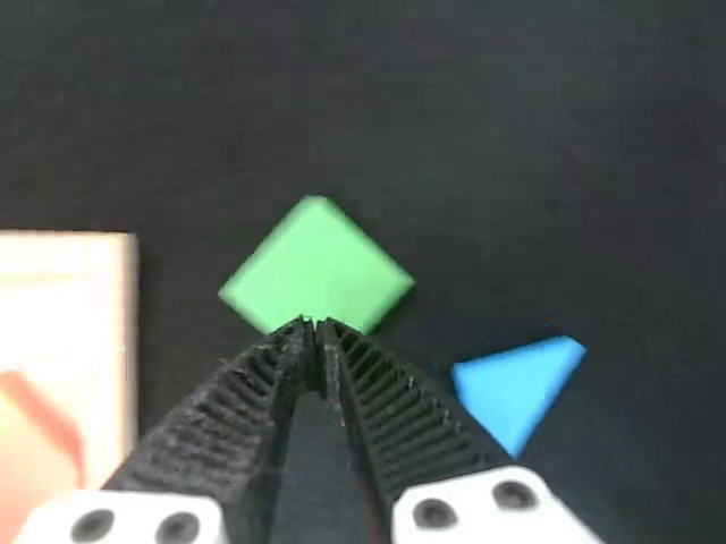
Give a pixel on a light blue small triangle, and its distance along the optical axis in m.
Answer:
(523,380), 0.140 m

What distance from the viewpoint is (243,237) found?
0.478 feet

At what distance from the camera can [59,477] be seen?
14.0cm

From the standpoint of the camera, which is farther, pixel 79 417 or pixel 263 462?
pixel 79 417

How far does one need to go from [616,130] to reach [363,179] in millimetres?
73

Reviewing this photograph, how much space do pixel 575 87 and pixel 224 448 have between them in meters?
0.130

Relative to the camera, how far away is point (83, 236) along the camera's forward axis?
14.0cm

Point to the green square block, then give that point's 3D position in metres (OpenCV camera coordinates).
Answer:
(317, 265), at (-0.010, 0.000, 0.137)

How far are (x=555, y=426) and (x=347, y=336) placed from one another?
0.239 feet

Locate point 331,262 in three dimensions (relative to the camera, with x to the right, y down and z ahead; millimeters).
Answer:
(-7, -1, 137)

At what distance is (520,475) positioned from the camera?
0.261 ft

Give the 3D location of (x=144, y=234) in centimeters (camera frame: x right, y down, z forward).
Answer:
(-6.0, -0.9, 14.5)

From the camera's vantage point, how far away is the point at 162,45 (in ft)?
0.469

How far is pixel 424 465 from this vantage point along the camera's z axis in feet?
0.277

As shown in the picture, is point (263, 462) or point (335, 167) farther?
point (335, 167)

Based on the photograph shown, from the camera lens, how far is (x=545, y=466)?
0.491 feet

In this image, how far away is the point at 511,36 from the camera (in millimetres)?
144

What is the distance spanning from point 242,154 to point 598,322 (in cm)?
11.2
